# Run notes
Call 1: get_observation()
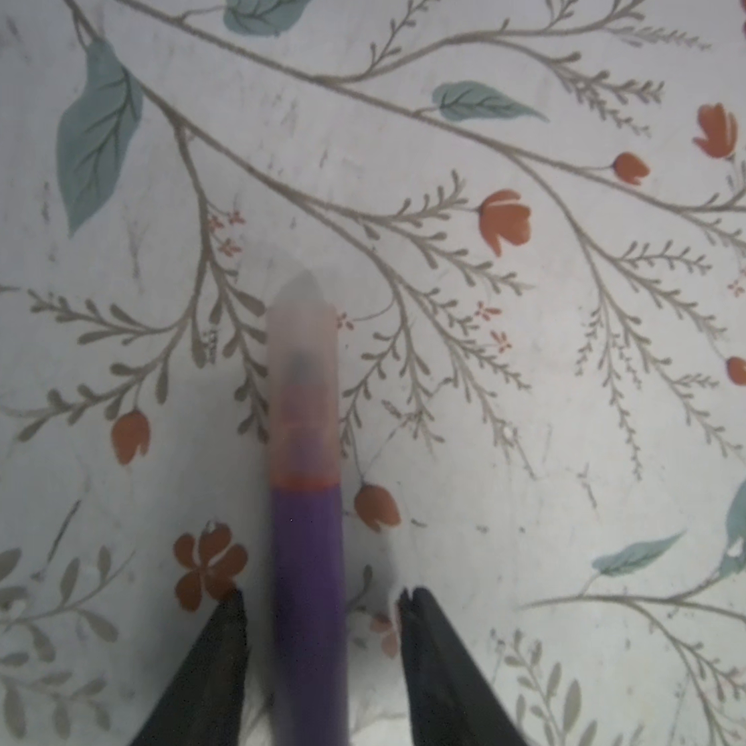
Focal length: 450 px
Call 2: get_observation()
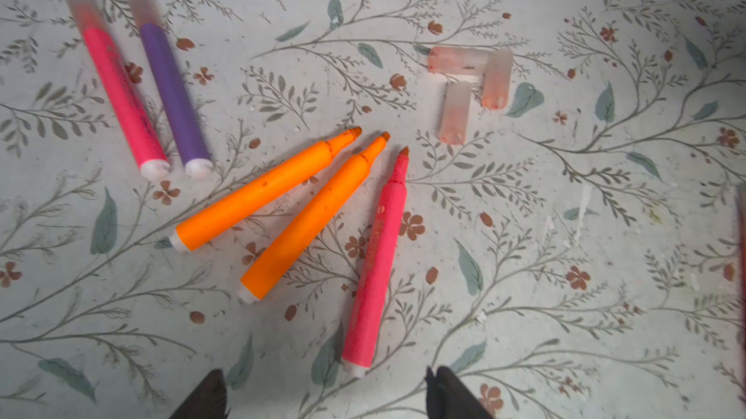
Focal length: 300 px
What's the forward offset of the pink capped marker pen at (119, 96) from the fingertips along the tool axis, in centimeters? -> 12.3
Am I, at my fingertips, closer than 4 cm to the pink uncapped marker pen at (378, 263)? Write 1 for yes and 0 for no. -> 0
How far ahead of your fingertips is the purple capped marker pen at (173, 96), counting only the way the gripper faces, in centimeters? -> 12.7
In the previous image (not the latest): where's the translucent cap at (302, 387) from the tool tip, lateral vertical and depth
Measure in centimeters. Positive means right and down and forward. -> (-0.4, -3.7, 2.6)
